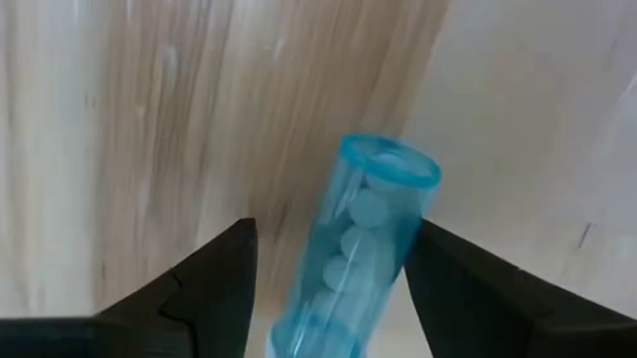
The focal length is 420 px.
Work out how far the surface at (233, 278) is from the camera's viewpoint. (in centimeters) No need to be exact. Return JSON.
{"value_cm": 8}
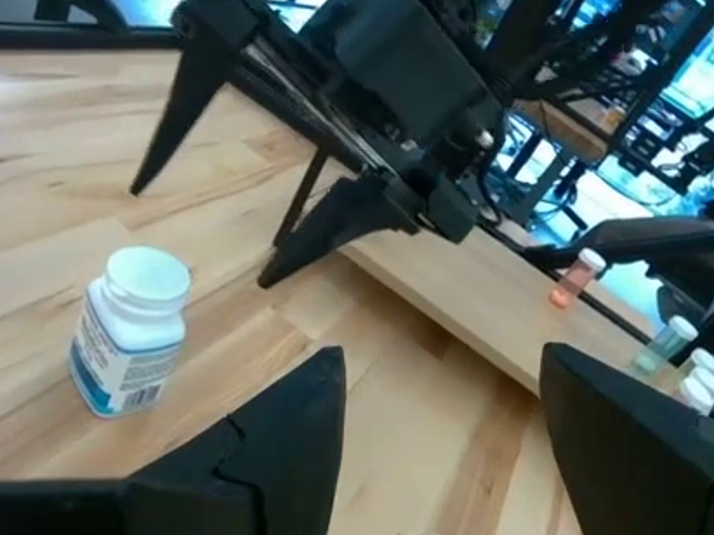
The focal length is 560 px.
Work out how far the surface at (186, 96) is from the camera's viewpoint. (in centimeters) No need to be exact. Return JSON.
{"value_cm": 23}
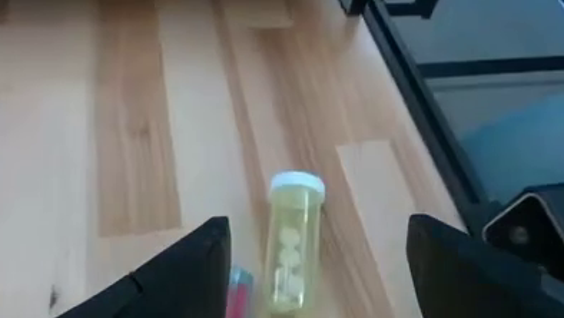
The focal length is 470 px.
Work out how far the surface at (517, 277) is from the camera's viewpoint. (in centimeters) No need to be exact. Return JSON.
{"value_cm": 7}
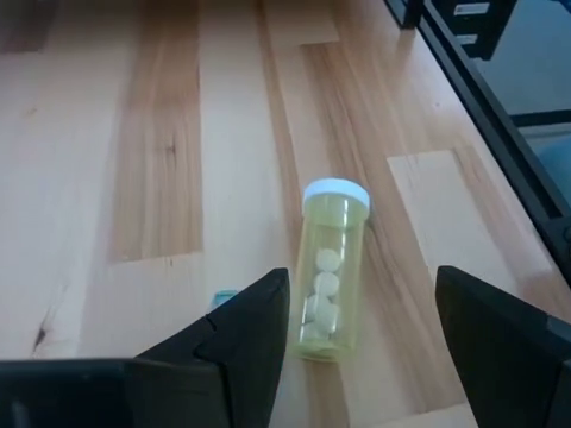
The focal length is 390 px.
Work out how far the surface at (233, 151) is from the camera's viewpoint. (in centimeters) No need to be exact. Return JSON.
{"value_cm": 19}
